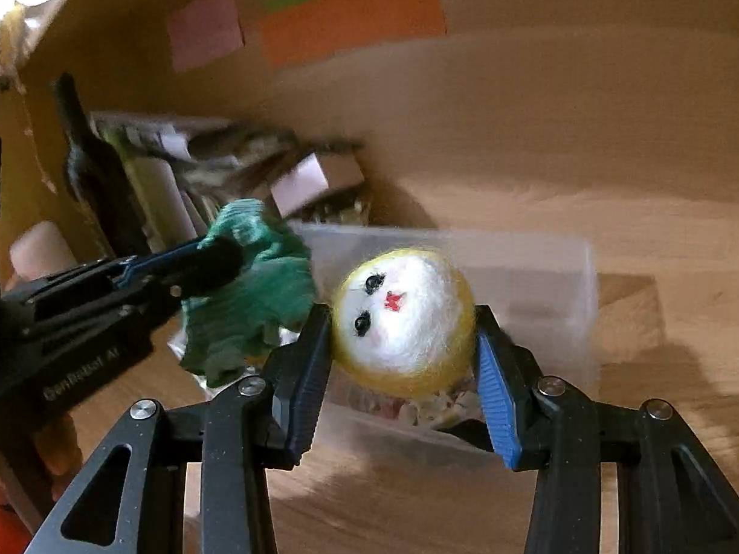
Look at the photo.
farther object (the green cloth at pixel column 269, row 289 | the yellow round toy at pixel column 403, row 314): green cloth
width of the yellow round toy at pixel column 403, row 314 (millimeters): 42
